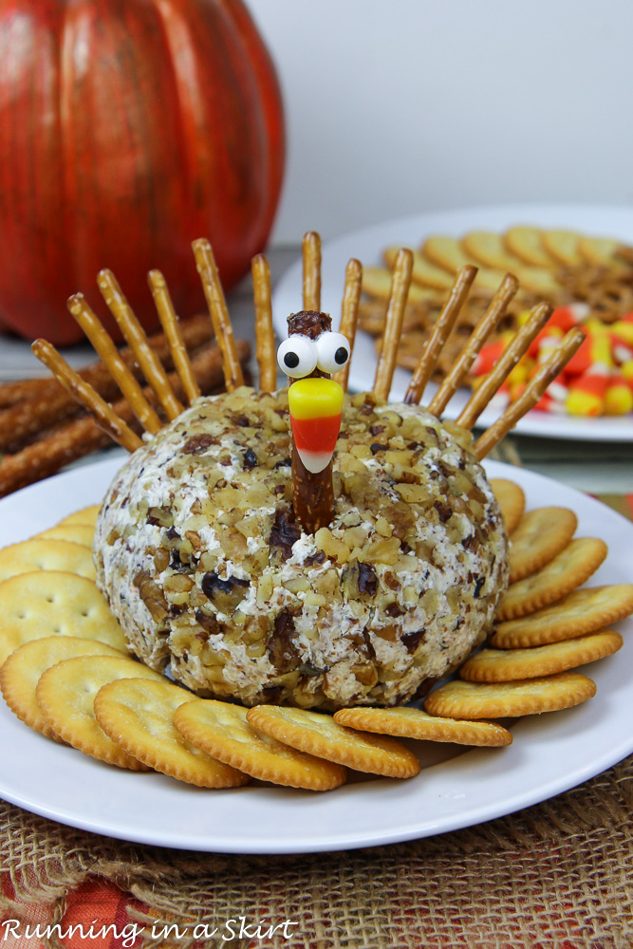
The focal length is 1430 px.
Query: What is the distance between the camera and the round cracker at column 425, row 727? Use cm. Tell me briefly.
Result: The round cracker at column 425, row 727 appears at a camera distance of 35.9cm.
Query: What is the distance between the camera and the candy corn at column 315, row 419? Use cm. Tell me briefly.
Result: The candy corn at column 315, row 419 appears at a camera distance of 35.2cm.
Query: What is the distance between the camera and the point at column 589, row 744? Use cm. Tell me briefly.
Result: The point at column 589, row 744 appears at a camera distance of 37.2cm.
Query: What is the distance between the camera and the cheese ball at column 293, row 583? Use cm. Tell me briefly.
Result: The cheese ball at column 293, row 583 appears at a camera distance of 38.2cm.
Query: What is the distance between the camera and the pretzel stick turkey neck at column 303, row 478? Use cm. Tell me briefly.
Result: The pretzel stick turkey neck at column 303, row 478 appears at a camera distance of 37.3cm.
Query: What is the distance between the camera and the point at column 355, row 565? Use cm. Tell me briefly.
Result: The point at column 355, row 565 appears at a camera distance of 38.3cm.
